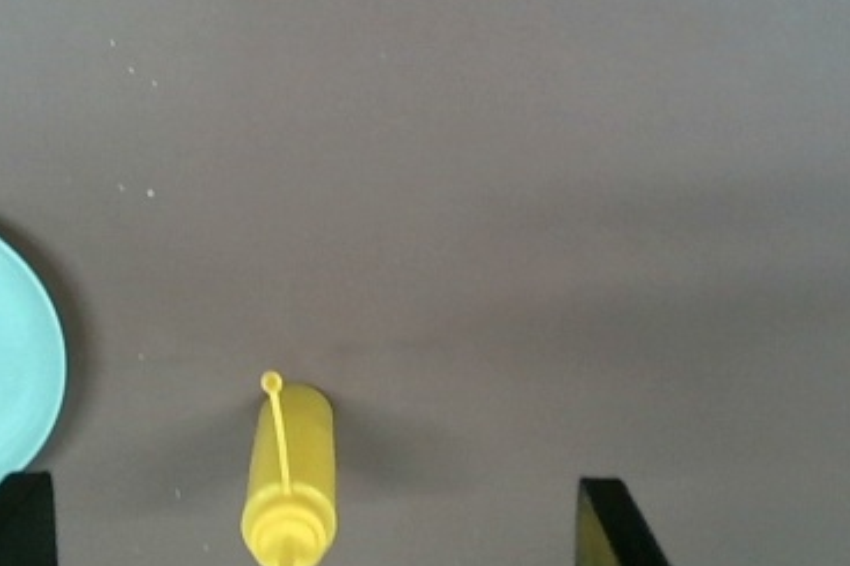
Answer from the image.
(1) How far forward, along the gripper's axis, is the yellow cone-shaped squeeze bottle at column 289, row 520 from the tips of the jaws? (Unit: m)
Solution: approx. 0.260 meters
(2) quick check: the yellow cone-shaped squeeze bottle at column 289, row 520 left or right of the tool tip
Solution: left
